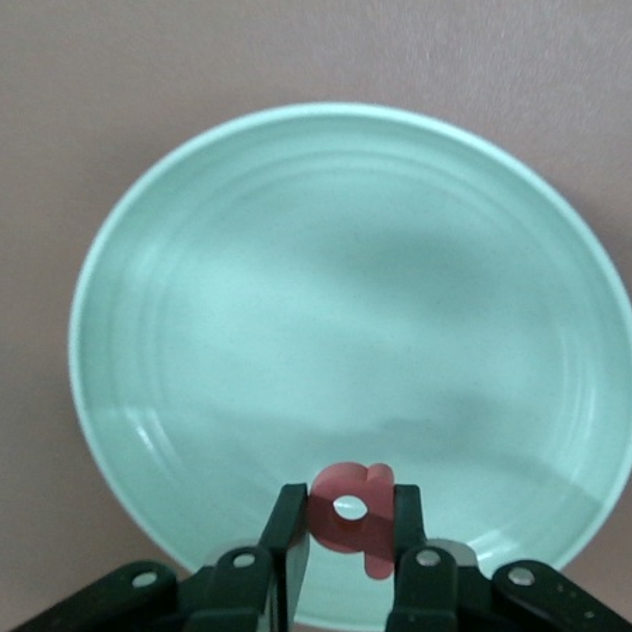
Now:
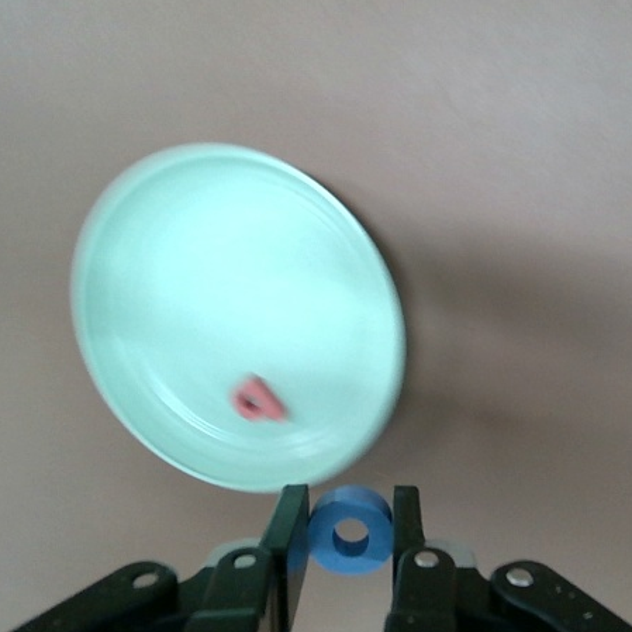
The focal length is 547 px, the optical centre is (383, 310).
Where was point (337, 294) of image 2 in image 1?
[517, 357]
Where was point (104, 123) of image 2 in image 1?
[130, 32]
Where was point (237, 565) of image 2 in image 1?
on the gripper
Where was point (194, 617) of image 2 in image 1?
on the gripper
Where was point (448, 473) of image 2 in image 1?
[622, 600]
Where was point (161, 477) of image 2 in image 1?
hidden
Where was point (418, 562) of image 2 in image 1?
on the gripper
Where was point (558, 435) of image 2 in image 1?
out of view
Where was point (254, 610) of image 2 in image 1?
on the gripper
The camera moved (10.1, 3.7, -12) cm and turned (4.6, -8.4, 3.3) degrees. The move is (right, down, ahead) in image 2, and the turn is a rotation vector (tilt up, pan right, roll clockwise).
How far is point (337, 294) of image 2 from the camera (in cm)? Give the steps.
In image 1: (517, 357)
Lens distortion: small
With the camera's turn undone = (517, 357) rotated by (-4.6, 8.4, -3.3) degrees = (612, 394)
Disparity in x = 612 − 337 = 275 px
Pixels from centre = 612 − 383 = 229 px
Depth = (focal length × move right − pixels from centre × move ahead) ÷ disparity = (547 × 10.1 − 229 × (-12)) ÷ 275 = (5524.7 − (-2748)) ÷ 275 = 8272.7 ÷ 275 = 30.1 cm
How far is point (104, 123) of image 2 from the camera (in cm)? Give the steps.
In image 1: (130, 32)
Lens distortion: small
With the camera's turn undone = (130, 32) rotated by (-4.6, 8.4, -3.3) degrees = (216, 110)
Disparity in x = 216 − 104 = 112 px
Pixels from centre = 216 − 383 = -167 px
Depth = (focal length × move right − pixels from centre × move ahead) ÷ disparity = (547 × 10.1 − (-167) × (-12)) ÷ 112 = (5524.7 − 2004) ÷ 112 = 3520.7 ÷ 112 = 31.4 cm
